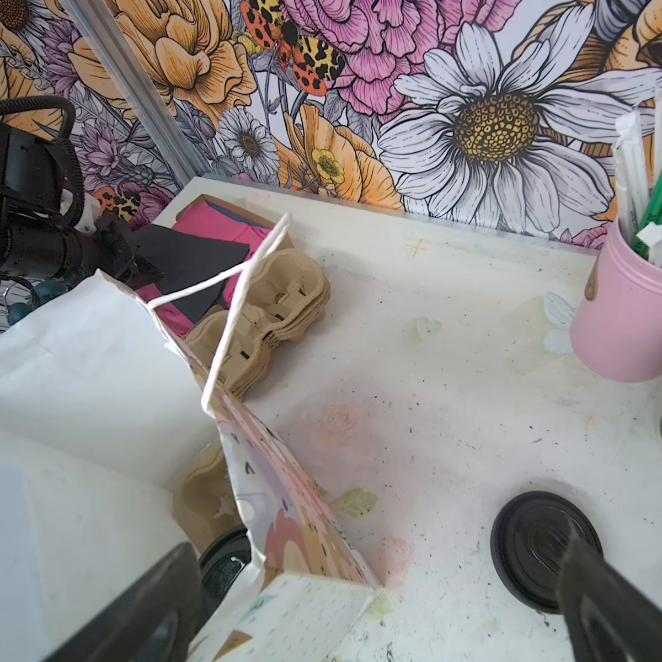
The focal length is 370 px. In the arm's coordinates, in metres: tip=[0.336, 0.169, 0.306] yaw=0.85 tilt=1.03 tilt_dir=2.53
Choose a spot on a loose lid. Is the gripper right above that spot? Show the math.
Loose lid: pixel (530, 550)
Going straight down, the gripper lands at: (435, 587)
Offset right in the image ≈ 0.084 m
Offset up in the image ≈ 0.023 m
Image right, in the arm's axes = (cos(yaw), sin(yaw)) = (cos(0.85), sin(0.85)) = (0.660, 0.751)
Image up, in the arm's axes = (-sin(yaw), cos(yaw)) = (-0.751, 0.660)
Move = offset right × image right + offset up × image up = 0.084 × (0.660, 0.751) + 0.023 × (-0.751, 0.660) = (0.038, 0.078) m
New position = tip + move = (0.336, 0.169) + (0.038, 0.078) = (0.374, 0.247) m
Distance to move = √(0.038² + 0.078²) = 0.087 m
Lined up (within 0.02 m)? 0.087 ≥ 0.02, so no
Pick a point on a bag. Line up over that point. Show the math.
Bag: pixel (31, 367)
Going straight down, the gripper lands at: (435, 587)
Offset right in the image ≈ -0.225 m
Offset up in the image ≈ 0.108 m
Image right, in the arm's axes = (cos(yaw), sin(yaw)) = (cos(0.85), sin(0.85)) = (0.660, 0.751)
Image up, in the arm's axes = (-sin(yaw), cos(yaw)) = (-0.751, 0.660)
Move = offset right × image right + offset up × image up = -0.225 × (0.660, 0.751) + 0.108 × (-0.751, 0.660) = (-0.230, -0.098) m
New position = tip + move = (0.336, 0.169) + (-0.230, -0.098) = (0.106, 0.071) m
Distance to move = √((-0.230)² + (-0.098)²) = 0.250 m
Lined up to begin with (within 0.02 m)? 0.250 ≥ 0.02, so no
